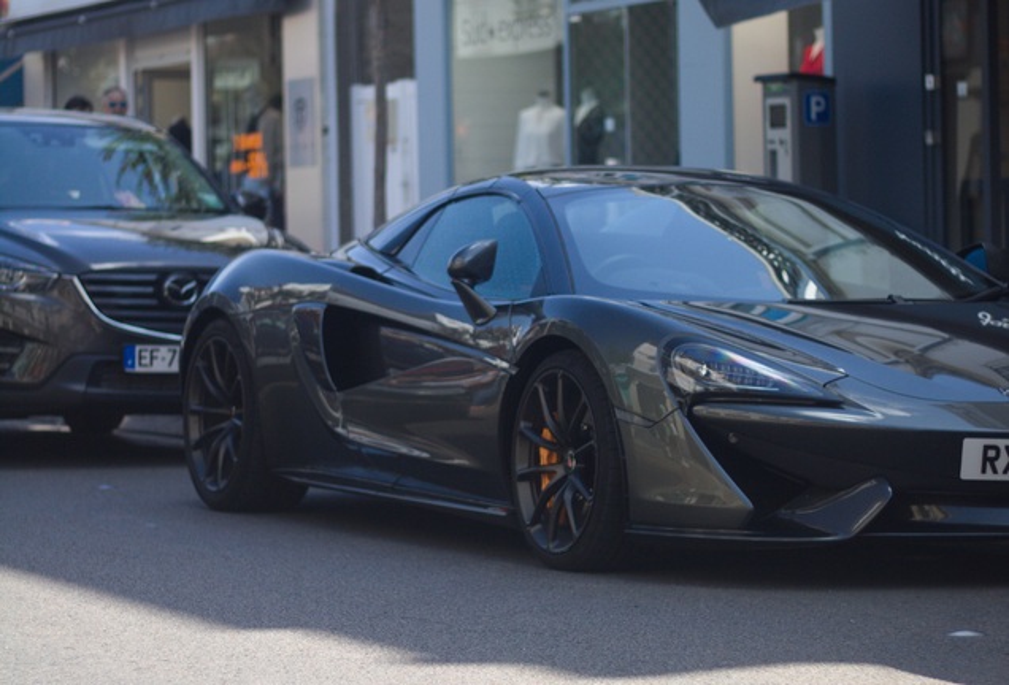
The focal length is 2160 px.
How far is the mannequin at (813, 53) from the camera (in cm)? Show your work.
Edge pixels: (817, 27), (811, 74)
Physical span: about 34.0 cm
Span in pixels = sqrt((817 - 811)^2 + (74 - 27)^2) = 47 px
Depth = focal length * physical span / span in pixels = 2160 * 34.0 / 47 = 1562.6 cm
